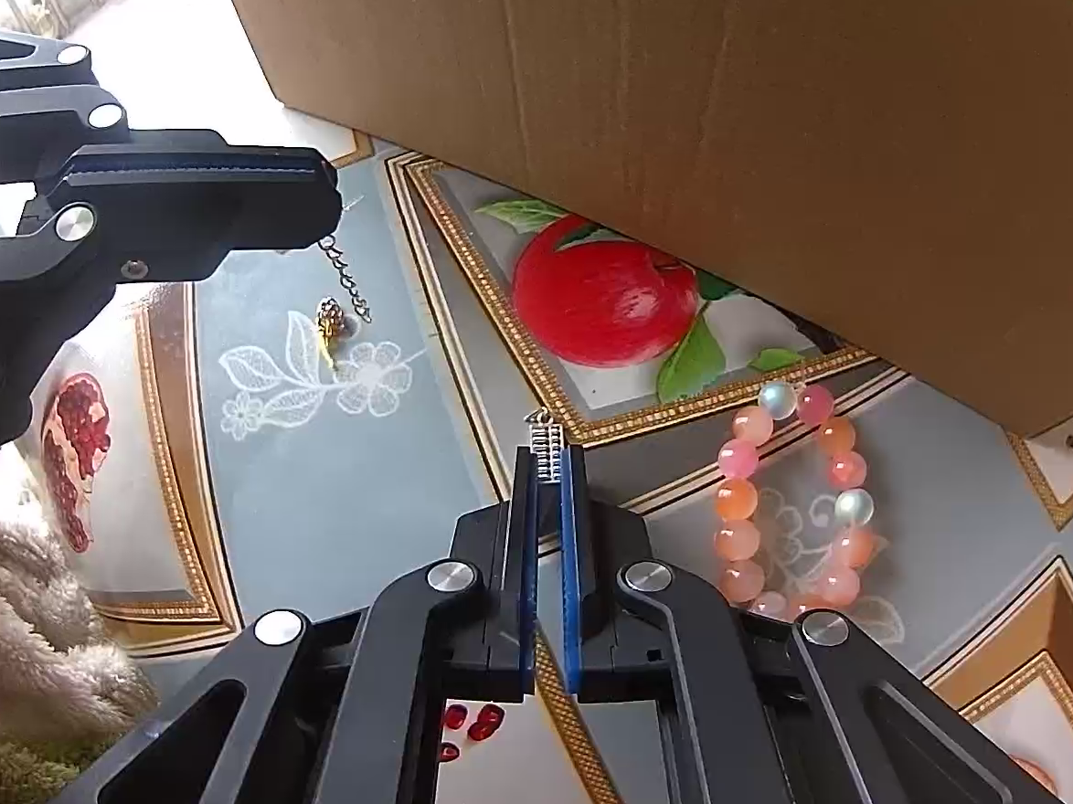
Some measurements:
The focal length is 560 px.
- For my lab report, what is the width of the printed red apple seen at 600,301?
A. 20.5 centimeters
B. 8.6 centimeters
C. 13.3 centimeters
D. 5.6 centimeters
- D
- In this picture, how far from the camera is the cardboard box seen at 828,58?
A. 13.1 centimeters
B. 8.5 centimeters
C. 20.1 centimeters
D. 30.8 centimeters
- B
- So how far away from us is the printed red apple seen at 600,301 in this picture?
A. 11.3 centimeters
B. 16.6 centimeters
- B
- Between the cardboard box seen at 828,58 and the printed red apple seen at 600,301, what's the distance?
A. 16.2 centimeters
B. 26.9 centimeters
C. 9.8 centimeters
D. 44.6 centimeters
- C
